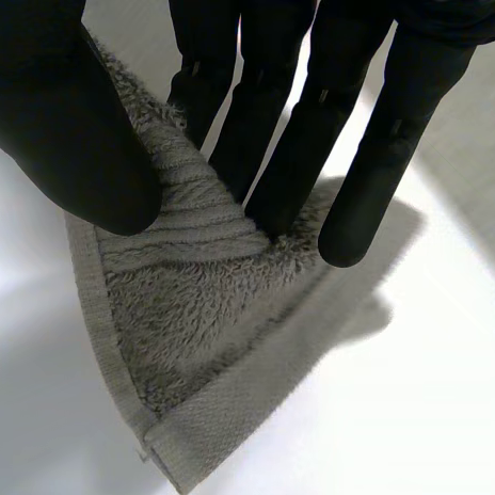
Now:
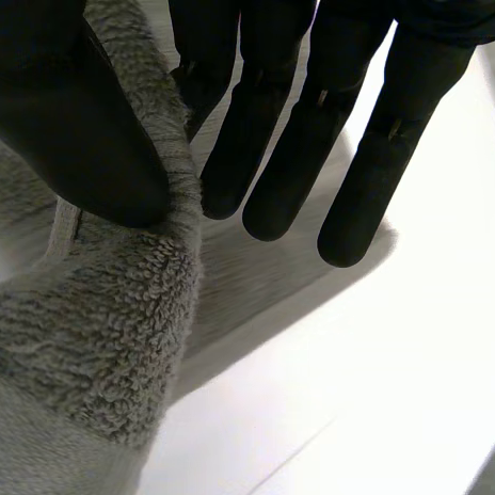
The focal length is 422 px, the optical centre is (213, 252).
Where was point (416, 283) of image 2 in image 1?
[421, 376]
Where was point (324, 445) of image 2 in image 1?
out of view
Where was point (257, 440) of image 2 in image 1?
out of view
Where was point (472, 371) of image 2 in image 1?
out of view
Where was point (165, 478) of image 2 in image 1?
out of view
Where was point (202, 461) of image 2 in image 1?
out of view
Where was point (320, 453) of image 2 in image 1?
out of view
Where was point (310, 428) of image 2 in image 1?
out of view
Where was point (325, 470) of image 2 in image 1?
out of view
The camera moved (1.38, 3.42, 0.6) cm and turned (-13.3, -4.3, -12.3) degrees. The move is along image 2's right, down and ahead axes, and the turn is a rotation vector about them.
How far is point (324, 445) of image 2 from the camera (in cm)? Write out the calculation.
Match in image 1: out of view, so can't triangulate
Estimated depth ≈ 28.4 cm
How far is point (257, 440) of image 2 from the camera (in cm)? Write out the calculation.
Match in image 1: out of view, so can't triangulate
Estimated depth ≈ 25.4 cm
